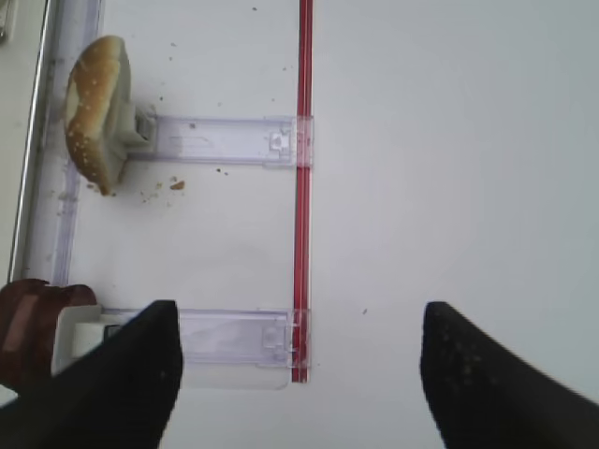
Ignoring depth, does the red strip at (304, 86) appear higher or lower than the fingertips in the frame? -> higher
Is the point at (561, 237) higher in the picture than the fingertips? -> yes
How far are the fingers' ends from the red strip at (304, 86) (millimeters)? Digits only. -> 263
